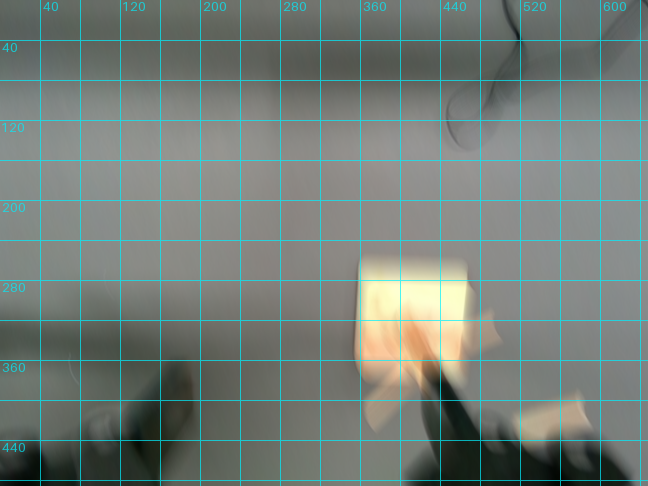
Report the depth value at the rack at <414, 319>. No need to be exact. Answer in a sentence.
Judging by eye, the rack at <414, 319> is 22 inches from the camera.
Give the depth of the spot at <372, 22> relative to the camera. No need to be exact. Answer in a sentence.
The picture puts the spot at <372, 22> at a depth of 21 inches.
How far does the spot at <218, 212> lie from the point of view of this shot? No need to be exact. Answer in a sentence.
The distance between the lens and the spot at <218, 212> is 23 inches.
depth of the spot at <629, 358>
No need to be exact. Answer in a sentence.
In camera coordinates, the spot at <629, 358> has a depth of 23 inches.
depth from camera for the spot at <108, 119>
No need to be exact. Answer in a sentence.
The distance between the lens and the spot at <108, 119> is 23 inches.
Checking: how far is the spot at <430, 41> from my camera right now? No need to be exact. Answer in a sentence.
In camera coordinates, the spot at <430, 41> has a depth of 21 inches.
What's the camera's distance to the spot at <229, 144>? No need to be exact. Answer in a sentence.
Relative to the camera, the spot at <229, 144> sits at a depth of 22 inches.
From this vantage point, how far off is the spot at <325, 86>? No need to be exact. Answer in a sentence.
Measured from the camera, the spot at <325, 86> is 22 inches away.
